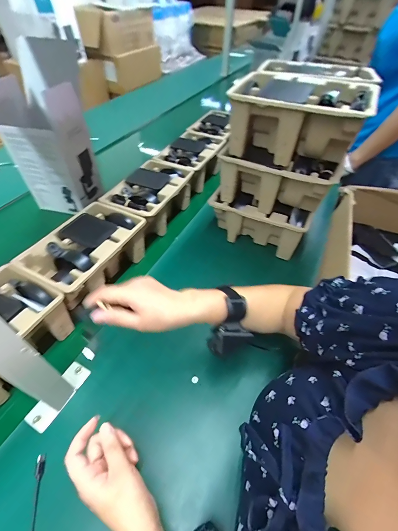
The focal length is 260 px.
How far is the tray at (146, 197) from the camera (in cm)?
69.3
